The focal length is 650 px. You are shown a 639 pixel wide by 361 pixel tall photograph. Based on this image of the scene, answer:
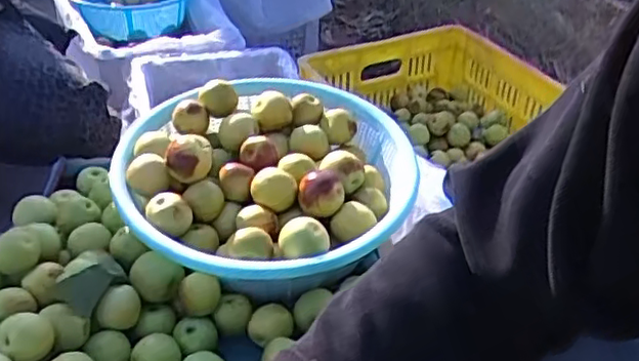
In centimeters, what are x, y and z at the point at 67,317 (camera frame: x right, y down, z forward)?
(-18.4, 10.0, 47.7)

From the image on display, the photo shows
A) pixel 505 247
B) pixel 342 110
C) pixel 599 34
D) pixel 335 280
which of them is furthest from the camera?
pixel 599 34

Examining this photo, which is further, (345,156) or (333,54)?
(333,54)

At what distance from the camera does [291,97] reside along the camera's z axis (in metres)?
0.666

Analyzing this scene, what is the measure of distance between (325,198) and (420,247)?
0.173 m

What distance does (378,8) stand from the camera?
6.800 feet

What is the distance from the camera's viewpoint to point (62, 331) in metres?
0.471

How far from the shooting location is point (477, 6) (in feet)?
6.267

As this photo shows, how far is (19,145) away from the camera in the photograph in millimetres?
686

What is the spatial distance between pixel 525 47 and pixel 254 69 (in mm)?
904

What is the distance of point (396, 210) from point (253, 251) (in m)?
0.126

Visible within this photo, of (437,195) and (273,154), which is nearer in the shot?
(273,154)

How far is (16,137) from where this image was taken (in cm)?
68.2

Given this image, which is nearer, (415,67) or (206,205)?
(206,205)

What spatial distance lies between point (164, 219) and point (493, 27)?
4.867 feet

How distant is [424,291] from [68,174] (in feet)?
1.411

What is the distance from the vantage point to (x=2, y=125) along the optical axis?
67.0cm

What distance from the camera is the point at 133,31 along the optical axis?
140.2 centimetres

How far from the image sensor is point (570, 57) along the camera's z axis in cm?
177.7

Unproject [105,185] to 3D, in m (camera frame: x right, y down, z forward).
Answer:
(-0.197, 0.004, 0.605)

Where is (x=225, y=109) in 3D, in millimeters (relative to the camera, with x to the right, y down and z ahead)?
(-97, -74, 677)

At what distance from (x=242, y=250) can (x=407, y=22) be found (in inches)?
59.02

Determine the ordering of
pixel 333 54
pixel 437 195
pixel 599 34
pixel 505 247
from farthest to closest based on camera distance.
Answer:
pixel 599 34 → pixel 333 54 → pixel 437 195 → pixel 505 247
